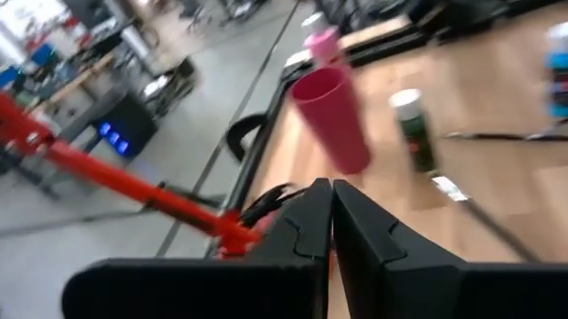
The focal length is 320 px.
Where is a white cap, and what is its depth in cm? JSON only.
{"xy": [404, 101], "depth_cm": 33.5}
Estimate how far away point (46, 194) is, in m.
3.389
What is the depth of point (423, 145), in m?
0.359
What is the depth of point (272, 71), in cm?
324.5
